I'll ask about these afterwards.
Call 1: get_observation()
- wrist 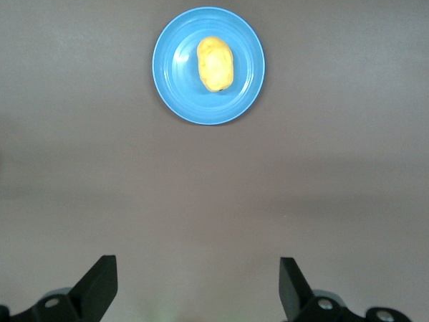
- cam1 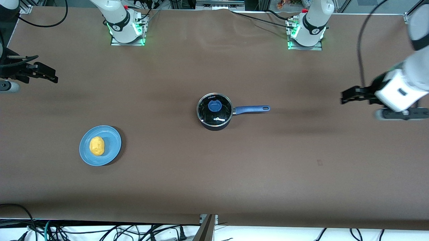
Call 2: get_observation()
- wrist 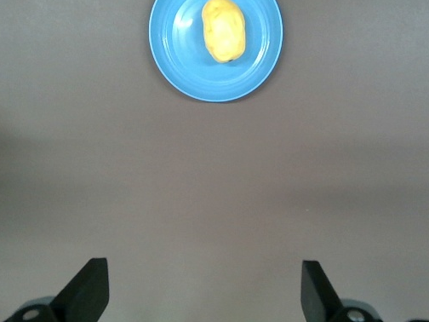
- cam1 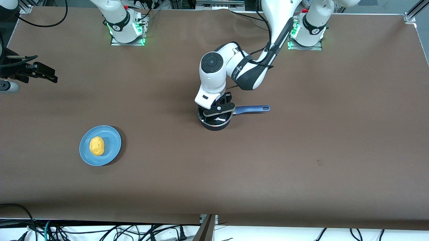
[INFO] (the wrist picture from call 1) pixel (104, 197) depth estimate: 0.575 m
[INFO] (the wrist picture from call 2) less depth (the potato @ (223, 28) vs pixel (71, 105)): the potato @ (223, 28)
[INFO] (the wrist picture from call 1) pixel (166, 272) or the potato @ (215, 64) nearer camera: the potato @ (215, 64)
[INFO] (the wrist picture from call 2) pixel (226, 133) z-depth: 0.545 m
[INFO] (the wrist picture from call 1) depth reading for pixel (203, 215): 0.580 m
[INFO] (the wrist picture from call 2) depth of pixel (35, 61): 0.527 m
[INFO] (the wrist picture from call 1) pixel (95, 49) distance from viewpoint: 0.508 m
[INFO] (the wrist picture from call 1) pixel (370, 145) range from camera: 0.539 m
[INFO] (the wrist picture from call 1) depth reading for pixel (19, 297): 0.636 m
